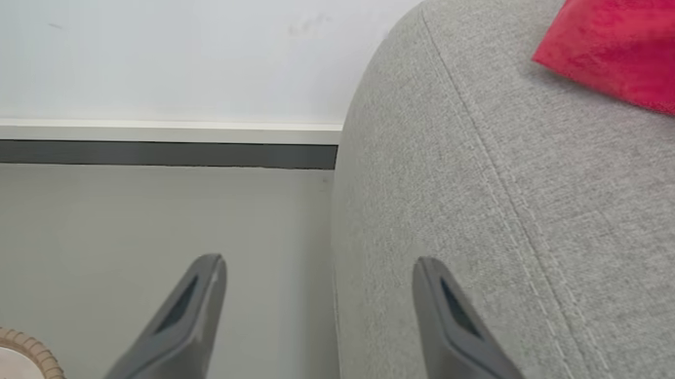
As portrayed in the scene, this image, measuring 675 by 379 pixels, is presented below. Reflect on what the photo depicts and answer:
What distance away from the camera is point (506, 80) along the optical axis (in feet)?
0.694

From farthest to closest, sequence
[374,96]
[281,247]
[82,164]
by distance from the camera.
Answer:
[82,164], [281,247], [374,96]

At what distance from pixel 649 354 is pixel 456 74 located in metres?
0.153

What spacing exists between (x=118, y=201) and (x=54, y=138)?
0.123 meters

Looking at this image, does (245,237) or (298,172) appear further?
(298,172)

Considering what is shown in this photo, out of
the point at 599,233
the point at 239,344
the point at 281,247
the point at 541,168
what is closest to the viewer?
the point at 599,233

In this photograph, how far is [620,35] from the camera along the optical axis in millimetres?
173

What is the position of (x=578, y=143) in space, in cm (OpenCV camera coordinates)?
(8.4, -1.6, 17.0)

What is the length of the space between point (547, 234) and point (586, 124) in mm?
52

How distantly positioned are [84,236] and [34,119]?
7.16 inches

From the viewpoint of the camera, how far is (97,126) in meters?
0.613

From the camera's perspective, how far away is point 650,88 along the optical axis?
169mm

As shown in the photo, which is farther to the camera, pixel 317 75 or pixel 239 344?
pixel 317 75

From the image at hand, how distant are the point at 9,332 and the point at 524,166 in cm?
31.6

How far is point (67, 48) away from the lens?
560 millimetres

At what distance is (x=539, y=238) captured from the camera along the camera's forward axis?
5.91 inches

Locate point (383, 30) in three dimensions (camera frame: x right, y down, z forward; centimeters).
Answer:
(5.2, -18.3, 57.2)

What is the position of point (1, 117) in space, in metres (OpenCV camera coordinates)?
(-0.436, -0.095, 0.607)

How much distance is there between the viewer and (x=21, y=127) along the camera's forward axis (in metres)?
0.604

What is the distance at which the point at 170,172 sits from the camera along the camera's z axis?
2.158 feet

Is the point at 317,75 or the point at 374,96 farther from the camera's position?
the point at 317,75

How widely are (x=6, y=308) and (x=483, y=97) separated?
1.662 feet

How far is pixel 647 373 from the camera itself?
111 millimetres
